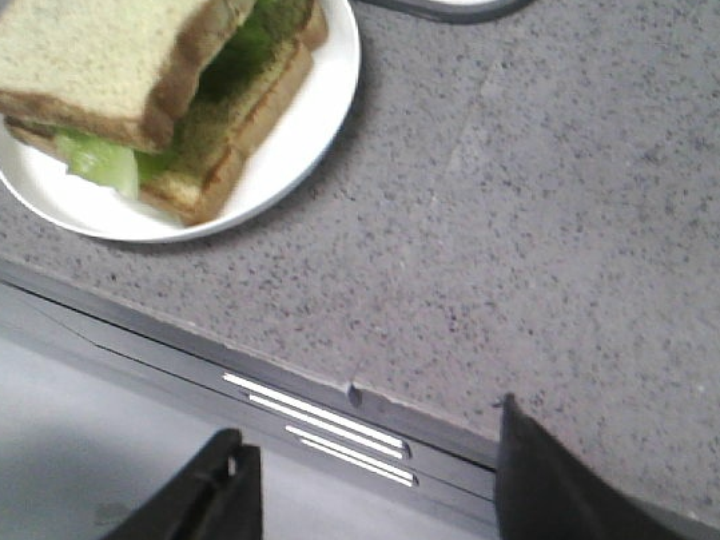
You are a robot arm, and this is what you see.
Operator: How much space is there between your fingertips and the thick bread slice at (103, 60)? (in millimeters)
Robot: roughly 219mm
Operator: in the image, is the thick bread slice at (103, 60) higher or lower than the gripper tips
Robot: higher
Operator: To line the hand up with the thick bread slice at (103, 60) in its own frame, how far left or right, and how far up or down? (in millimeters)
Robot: left 107mm; up 64mm
